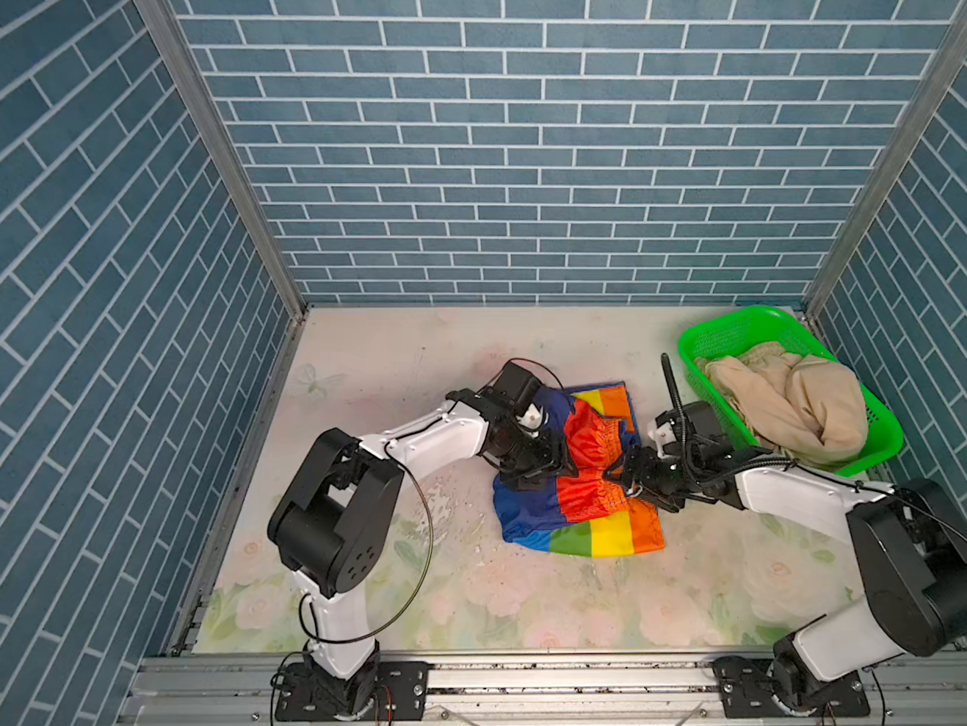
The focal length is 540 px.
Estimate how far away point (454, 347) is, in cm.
116.5
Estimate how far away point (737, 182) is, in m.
1.038
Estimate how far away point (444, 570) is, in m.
0.865
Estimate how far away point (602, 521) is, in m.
0.881
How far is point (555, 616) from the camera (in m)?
0.822
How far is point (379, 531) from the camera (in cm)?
51.8
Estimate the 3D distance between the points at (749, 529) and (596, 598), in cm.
28.9
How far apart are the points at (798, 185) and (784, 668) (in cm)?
83.4
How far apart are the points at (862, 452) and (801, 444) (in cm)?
13.6
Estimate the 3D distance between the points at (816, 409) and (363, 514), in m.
0.789
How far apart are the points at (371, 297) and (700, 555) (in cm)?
89.1
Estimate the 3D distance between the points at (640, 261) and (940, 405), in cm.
59.9
